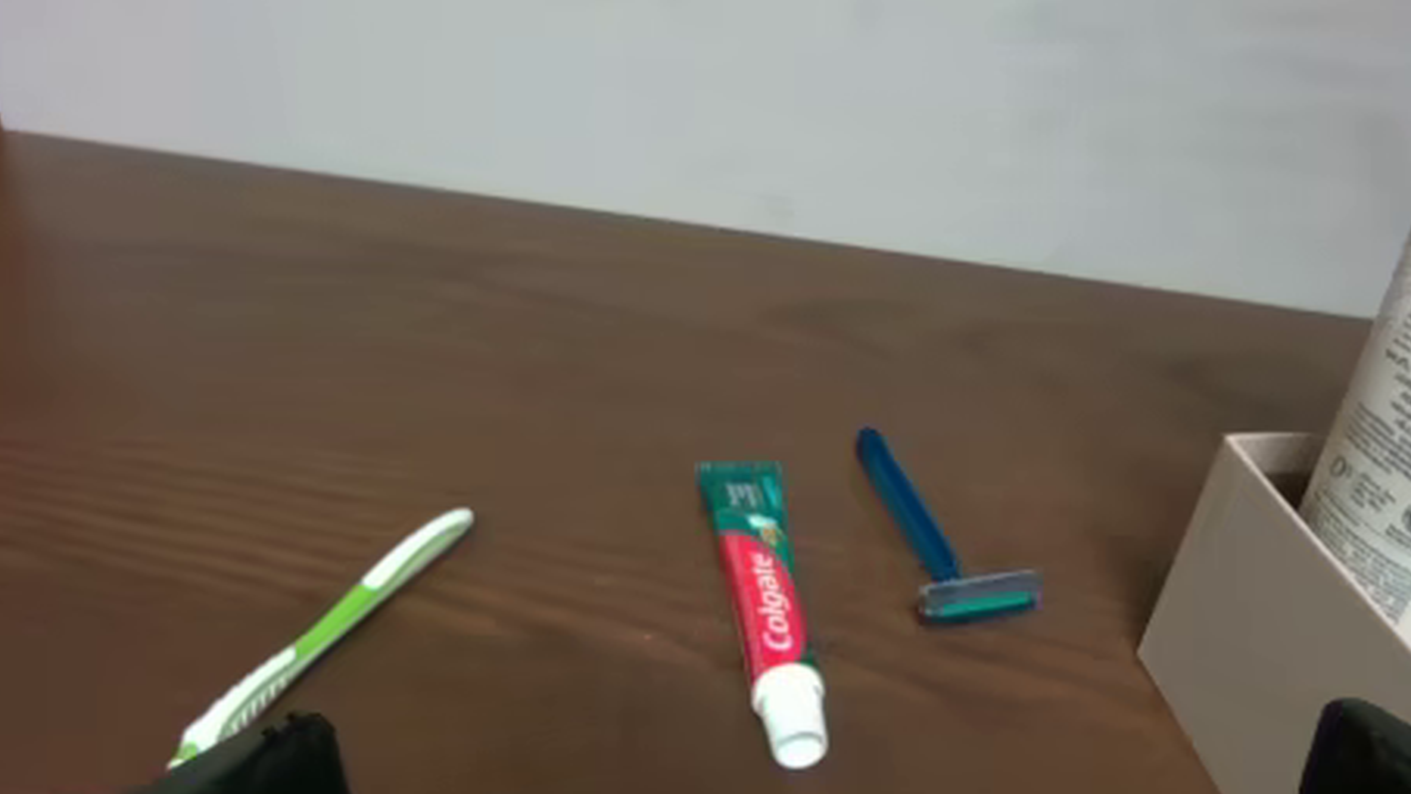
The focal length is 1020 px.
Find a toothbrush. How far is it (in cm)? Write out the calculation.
Position in the image: (291, 664)
Endpoints: (169, 767), (467, 511)
Apparent size = √((467 − 169)² + (767 − 511)²) = 393 px
True size ≈ 11.8 cm
Depth = focal length × true size / apparent size = 1020 × 11.8 / 393 = 30.6 cm
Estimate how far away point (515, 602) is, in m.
0.341
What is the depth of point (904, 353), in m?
0.516
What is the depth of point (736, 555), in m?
0.347
